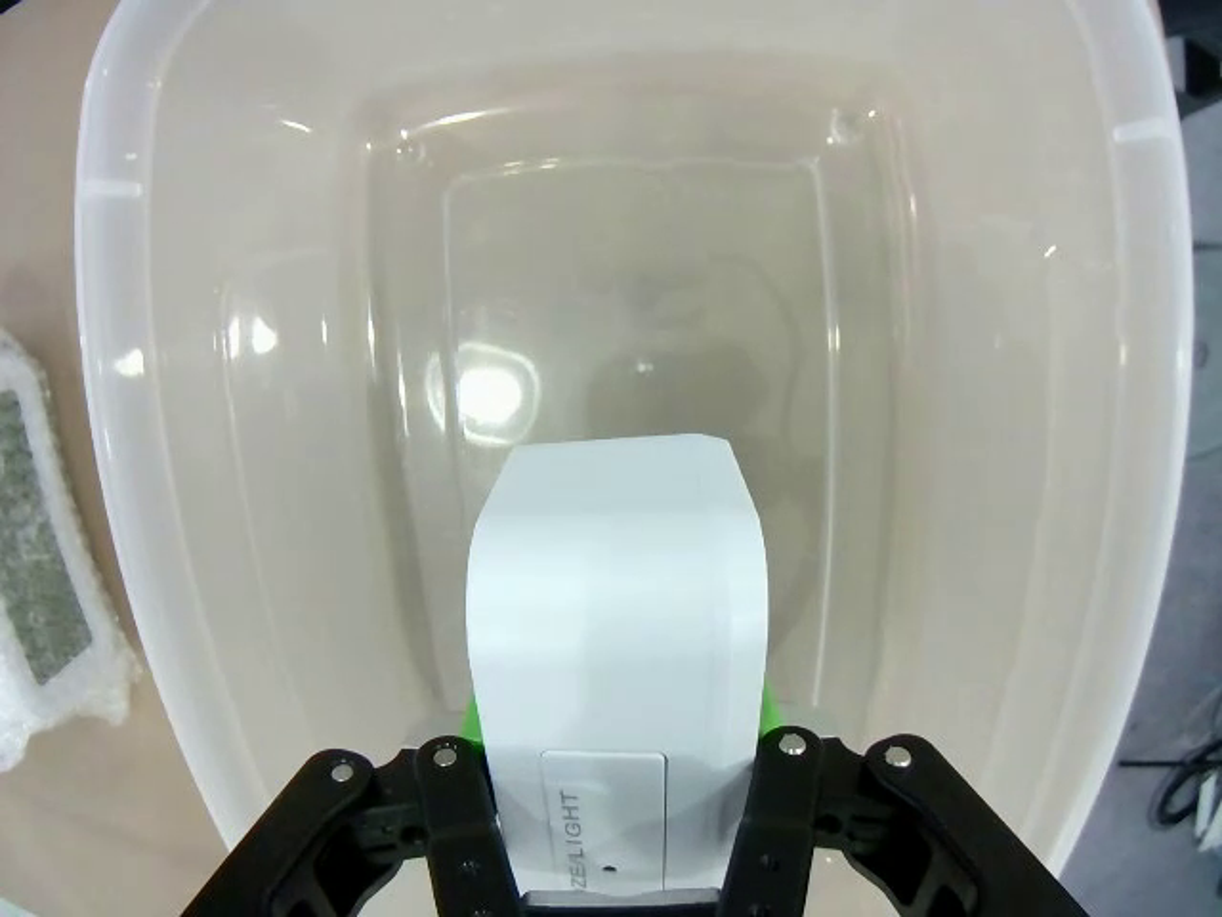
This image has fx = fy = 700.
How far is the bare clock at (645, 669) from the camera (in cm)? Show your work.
True span ~ 4.2 cm
Opposite edges: (470, 669), (764, 669)
Span in pixels = 764 - 470 = 294 px
Distance = focal length * true span / span in pixels = 700 * 4.2 / 294 = 10.0 cm
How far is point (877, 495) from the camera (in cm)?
21.2
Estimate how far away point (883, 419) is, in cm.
20.5
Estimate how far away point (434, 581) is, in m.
0.228
